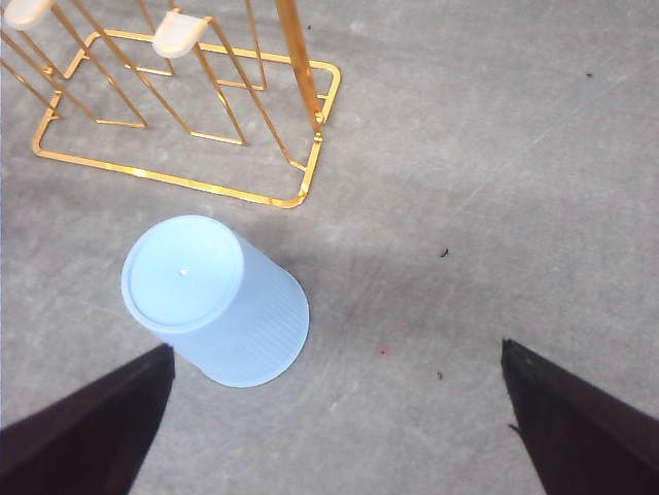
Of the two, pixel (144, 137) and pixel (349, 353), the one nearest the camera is pixel (349, 353).
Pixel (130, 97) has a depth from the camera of 38.7 cm.
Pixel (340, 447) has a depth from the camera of 27.9 cm.
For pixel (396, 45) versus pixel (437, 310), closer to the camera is pixel (437, 310).
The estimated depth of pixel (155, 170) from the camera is 36.0 cm.
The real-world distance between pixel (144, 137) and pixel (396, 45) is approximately 21.7 cm.
